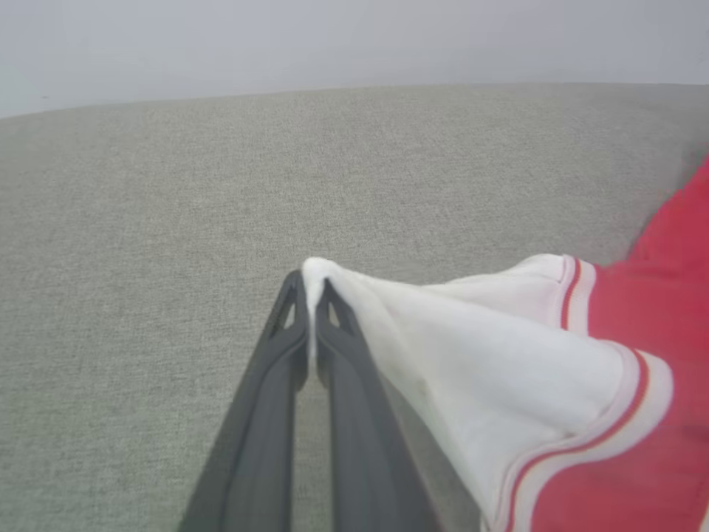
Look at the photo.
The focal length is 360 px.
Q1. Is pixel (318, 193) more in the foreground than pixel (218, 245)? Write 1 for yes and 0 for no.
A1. 0

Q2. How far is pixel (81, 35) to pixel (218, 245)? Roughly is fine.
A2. about 50 cm

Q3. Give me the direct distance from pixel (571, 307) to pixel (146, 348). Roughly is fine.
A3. about 22 cm

